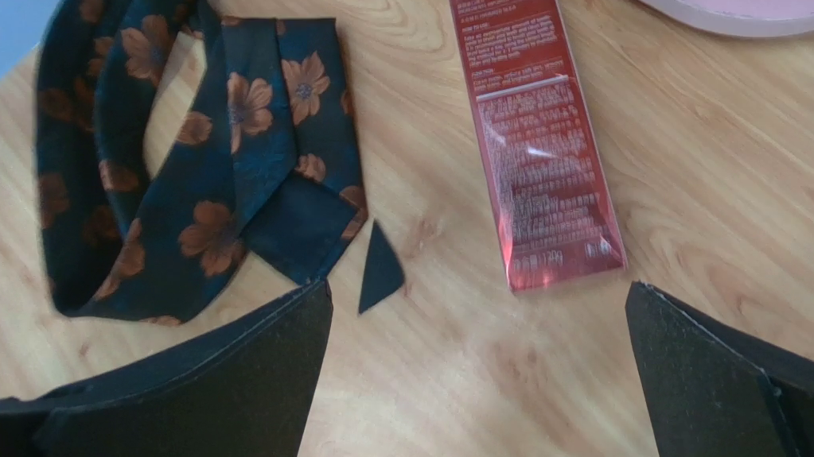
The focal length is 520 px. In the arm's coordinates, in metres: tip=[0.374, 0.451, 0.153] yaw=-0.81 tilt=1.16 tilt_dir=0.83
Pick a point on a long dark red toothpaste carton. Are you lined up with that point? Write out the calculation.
Long dark red toothpaste carton: pixel (561, 242)
Where the gripper would land if lowered straight down: (516, 333)
Offset right in the picture: about 0.025 m
Offset up in the picture: about 0.038 m
Picture right, in the arm's axes = (cos(yaw), sin(yaw)) = (cos(-0.81), sin(-0.81)) = (0.689, -0.724)
Picture up, in the arm's axes = (-sin(yaw), cos(yaw)) = (0.724, 0.689)
Move = offset right * picture right + offset up * picture up = 0.025 * (0.689, -0.724) + 0.038 * (0.724, 0.689) = (0.045, 0.008) m
Target = tip + move = (0.374, 0.451) + (0.045, 0.008) = (0.419, 0.459) m
Length of the move = sqrt(0.045^2 + 0.008^2) = 0.046 m
Lined up (within 0.02 m)? 0.046 >= 0.02, so no
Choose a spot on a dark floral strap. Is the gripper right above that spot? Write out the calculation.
Dark floral strap: pixel (253, 190)
Where the gripper would land if lowered straight down: (516, 333)
Offset right in the picture: about -0.151 m
Offset up in the picture: about 0.083 m
Picture right, in the arm's axes = (cos(yaw), sin(yaw)) = (cos(-0.81), sin(-0.81)) = (0.689, -0.724)
Picture up, in the arm's axes = (-sin(yaw), cos(yaw)) = (0.724, 0.689)
Move = offset right * picture right + offset up * picture up = -0.151 * (0.689, -0.724) + 0.083 * (0.724, 0.689) = (-0.044, 0.167) m
Target = tip + move = (0.374, 0.451) + (-0.044, 0.167) = (0.330, 0.618) m
Length of the move = sqrt((-0.044)^2 + 0.167^2) = 0.173 m
Lined up (within 0.02 m)? 0.173 >= 0.02, so no
